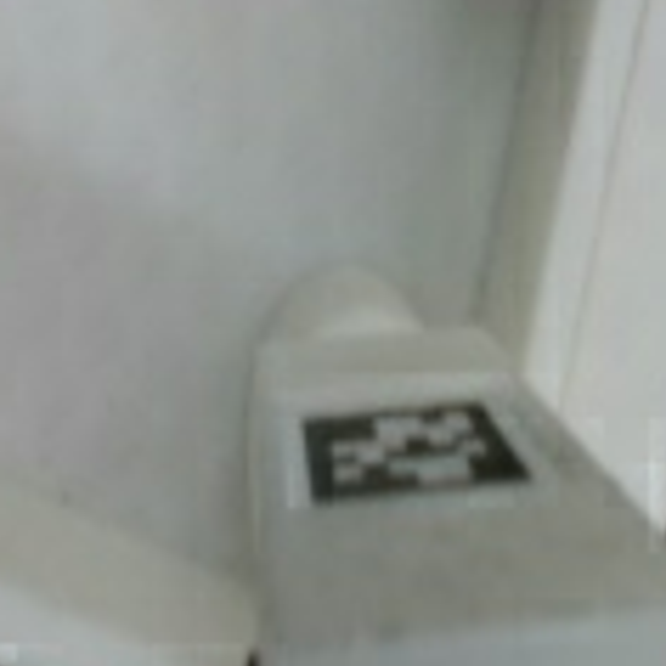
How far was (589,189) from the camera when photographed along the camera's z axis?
0.13 meters

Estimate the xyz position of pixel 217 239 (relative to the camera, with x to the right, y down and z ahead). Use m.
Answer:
(-0.019, -0.009, 0.148)

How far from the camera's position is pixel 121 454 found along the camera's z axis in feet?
0.49

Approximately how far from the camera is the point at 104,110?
14.3 cm

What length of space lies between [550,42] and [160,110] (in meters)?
0.06

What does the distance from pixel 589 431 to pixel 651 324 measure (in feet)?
0.04

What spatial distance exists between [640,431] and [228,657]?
0.07m

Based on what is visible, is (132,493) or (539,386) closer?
(539,386)

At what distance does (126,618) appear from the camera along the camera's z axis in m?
0.13

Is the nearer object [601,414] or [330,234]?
[601,414]

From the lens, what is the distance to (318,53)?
0.480 feet

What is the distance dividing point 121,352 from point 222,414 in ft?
0.06

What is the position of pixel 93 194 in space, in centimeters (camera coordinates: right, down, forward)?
(-3.8, -1.2, 14.4)

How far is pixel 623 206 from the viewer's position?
0.418 ft

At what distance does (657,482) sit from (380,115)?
0.181 feet

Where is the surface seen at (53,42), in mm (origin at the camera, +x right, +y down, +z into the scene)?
(-43, -25, 141)

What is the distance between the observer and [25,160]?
0.14 metres

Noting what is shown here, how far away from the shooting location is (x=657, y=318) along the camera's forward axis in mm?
128

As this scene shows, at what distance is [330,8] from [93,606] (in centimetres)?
6.4

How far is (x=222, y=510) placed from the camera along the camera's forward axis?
0.15 meters
